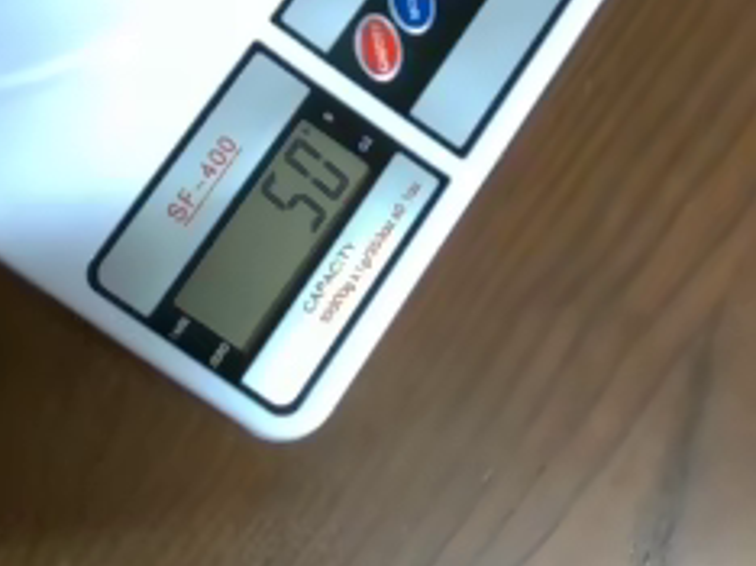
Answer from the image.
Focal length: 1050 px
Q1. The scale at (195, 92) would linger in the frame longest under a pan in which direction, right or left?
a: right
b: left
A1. b: left

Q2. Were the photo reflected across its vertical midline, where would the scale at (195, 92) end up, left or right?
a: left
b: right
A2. b: right

